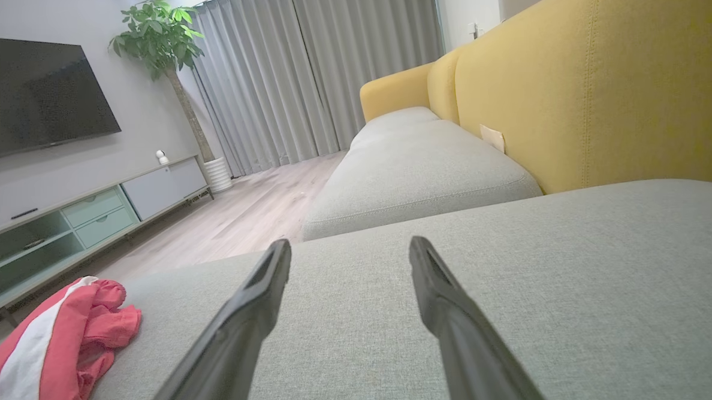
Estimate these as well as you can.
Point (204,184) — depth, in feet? 9.9 ft
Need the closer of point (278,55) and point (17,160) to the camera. Point (17,160)
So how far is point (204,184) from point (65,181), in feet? 3.7 ft
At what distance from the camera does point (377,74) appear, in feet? 11.8 ft
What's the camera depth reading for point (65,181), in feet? 6.8 ft
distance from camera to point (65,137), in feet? 6.8 ft
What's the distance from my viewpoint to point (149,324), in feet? 1.2 ft
